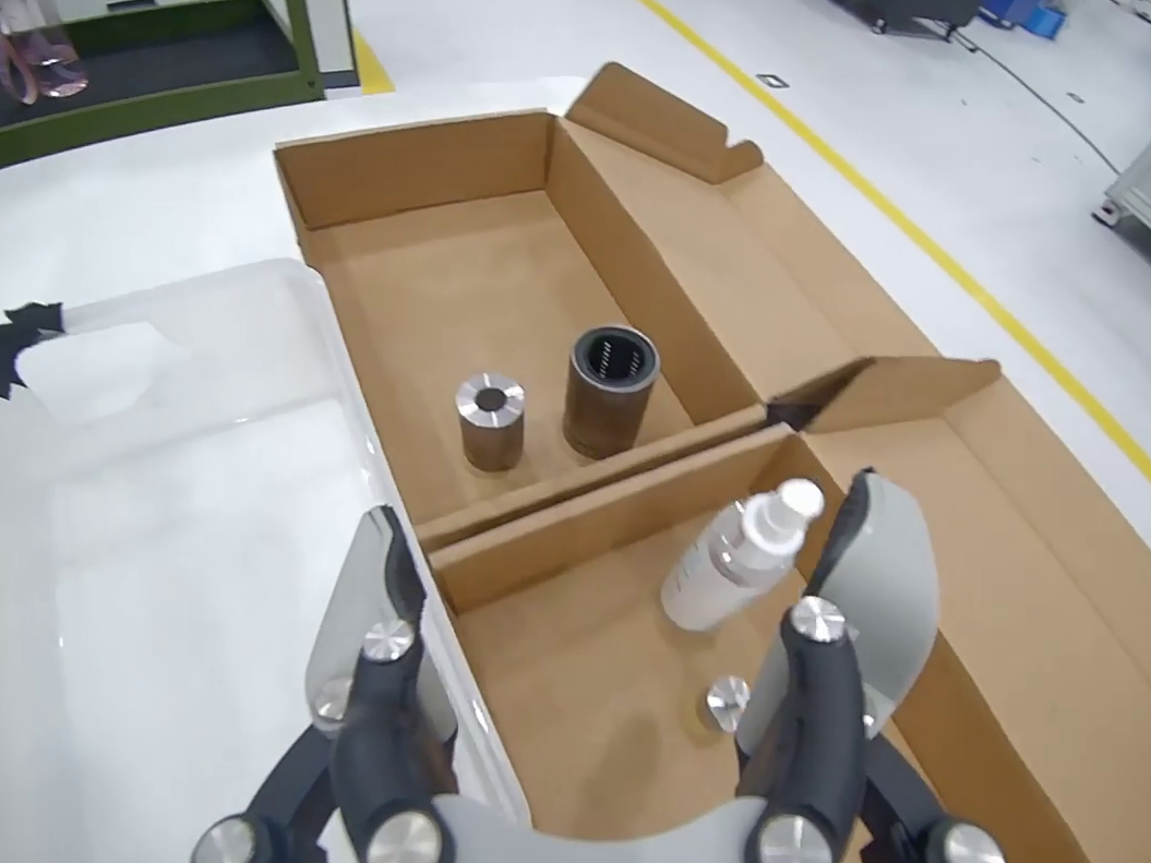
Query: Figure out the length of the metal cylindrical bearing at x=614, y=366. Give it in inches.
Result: Best guess, 3.3 in.
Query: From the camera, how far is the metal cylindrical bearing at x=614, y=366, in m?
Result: Somewhere near 0.324 m.
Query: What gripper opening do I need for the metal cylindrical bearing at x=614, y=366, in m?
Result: Close to 0.047 m.
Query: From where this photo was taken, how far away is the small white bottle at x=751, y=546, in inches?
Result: Looks like 8.3 in.
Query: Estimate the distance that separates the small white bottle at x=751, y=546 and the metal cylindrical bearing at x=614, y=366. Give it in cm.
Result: It's about 16.2 cm.
